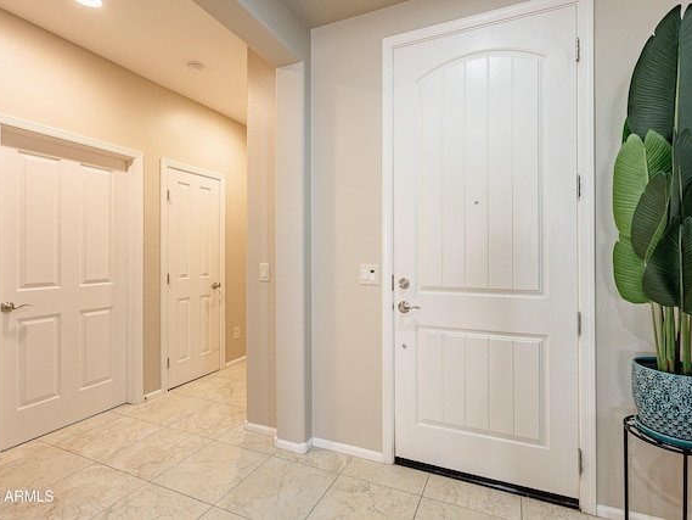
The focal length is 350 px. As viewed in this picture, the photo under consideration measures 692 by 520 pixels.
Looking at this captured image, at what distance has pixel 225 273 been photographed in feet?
12.3

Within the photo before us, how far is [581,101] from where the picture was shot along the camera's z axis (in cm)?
154

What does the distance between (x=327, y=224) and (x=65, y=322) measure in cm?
202

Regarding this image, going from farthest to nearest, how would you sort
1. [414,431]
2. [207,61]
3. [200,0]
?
[207,61] → [414,431] → [200,0]

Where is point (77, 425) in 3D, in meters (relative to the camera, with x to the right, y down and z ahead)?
(-1.90, 1.17, 2.52)

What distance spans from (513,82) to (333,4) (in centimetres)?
107

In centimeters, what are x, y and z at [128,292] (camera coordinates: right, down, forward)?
(-176, 27, 287)

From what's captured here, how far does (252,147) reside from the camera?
2389 mm

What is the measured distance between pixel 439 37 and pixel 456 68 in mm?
208

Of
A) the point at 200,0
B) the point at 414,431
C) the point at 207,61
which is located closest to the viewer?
the point at 200,0

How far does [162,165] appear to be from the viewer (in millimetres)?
3064

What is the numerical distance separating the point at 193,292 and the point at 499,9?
3205mm

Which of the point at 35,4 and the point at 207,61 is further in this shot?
the point at 207,61

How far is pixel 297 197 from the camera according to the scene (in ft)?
6.86

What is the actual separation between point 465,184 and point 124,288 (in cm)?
271

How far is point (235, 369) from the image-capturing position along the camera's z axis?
373 cm

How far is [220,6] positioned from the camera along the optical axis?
162cm

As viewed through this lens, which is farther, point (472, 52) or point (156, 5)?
point (156, 5)

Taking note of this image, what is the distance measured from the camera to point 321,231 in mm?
2141

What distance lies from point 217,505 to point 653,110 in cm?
246

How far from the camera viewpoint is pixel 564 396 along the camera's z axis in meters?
1.60

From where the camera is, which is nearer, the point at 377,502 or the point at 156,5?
the point at 377,502

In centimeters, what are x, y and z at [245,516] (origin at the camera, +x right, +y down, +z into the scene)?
(-46, 116, 159)
